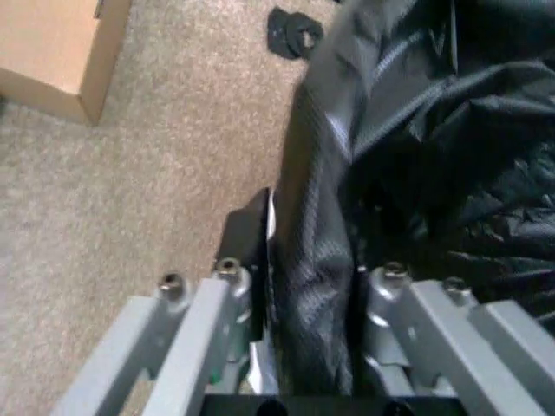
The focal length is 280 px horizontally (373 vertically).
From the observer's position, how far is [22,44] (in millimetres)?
248

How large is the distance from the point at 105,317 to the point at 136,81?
0.665ft

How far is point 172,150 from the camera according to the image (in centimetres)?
33.5

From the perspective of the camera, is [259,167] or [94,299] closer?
[94,299]

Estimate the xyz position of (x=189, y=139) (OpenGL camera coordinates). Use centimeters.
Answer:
(-10.6, 6.5, -34.4)

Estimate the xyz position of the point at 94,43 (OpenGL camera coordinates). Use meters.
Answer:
(-0.179, 0.123, -0.275)

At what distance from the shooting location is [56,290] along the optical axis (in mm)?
276

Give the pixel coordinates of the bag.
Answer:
[316,259]

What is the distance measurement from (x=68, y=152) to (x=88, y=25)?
0.328 feet

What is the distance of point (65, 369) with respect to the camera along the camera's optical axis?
26.7 cm

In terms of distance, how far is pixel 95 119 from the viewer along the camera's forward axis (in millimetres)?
306

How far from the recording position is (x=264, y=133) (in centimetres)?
37.8

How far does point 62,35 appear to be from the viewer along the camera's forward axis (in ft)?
0.852

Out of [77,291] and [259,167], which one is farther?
[259,167]

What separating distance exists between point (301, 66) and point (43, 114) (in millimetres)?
317

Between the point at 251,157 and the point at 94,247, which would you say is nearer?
the point at 94,247

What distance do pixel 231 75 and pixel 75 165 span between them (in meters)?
0.200

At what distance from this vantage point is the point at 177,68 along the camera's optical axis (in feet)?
1.150
